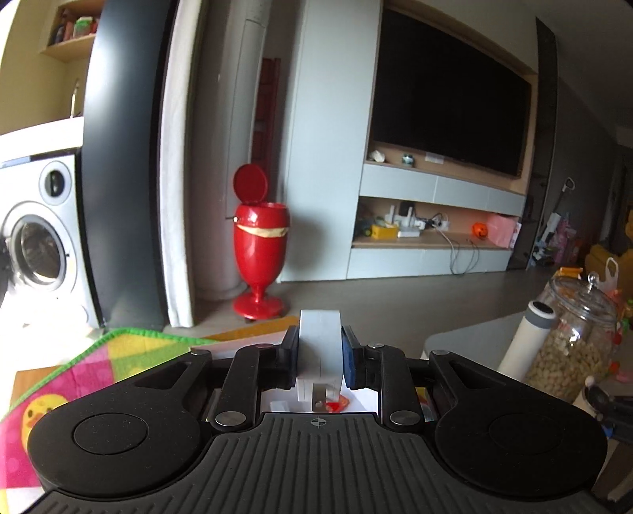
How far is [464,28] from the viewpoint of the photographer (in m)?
1.454

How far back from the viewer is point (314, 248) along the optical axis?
5.775 ft

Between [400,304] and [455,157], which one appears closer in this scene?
[400,304]

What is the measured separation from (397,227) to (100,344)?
1970 mm

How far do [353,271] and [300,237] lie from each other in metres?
0.433

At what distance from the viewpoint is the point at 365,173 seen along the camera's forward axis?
1.672 meters

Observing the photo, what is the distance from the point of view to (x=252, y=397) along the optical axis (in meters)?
0.067

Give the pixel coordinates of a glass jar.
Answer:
(574, 336)

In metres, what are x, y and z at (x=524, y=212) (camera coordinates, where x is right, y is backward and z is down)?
(1.989, -2.309, -0.462)

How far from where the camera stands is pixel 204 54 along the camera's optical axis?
1.006 m

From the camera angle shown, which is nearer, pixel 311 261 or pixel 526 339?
pixel 526 339

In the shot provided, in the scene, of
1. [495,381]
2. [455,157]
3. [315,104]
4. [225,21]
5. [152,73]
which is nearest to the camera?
[495,381]

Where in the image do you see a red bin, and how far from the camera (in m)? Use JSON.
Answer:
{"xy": [259, 245], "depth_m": 1.199}

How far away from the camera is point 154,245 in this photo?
1054 millimetres

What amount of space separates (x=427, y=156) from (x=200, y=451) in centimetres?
216.3

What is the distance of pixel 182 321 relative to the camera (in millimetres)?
1221

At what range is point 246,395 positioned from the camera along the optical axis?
67 millimetres

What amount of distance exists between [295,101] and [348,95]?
298 mm

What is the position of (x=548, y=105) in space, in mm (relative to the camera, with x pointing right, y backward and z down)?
(2263, -1910, -1513)

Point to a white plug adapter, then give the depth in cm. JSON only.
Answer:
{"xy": [319, 352], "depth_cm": 12.2}
